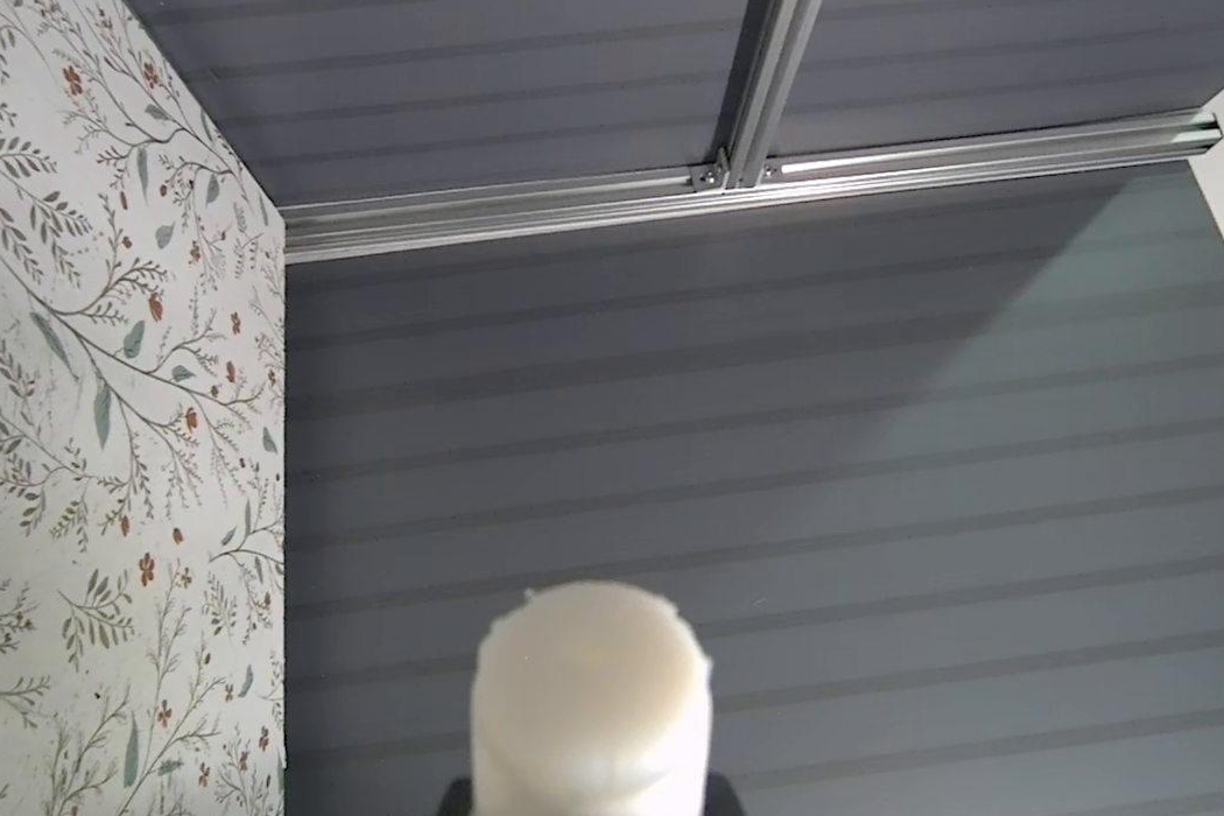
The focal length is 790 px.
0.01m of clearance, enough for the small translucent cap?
no

